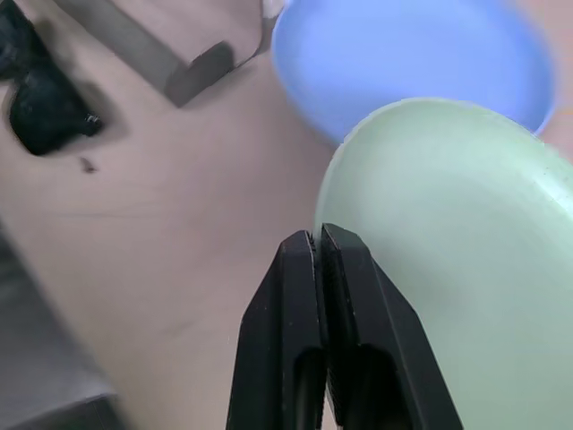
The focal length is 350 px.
From the viewpoint of this photo, the green plate located at (466,234) is 15.0 centimetres away.
From the viewpoint of this photo, the spot at pixel (338,79) is 24.6 centimetres away.
From the viewpoint of this photo, the spot at pixel (142,165) is 22.6 centimetres away.
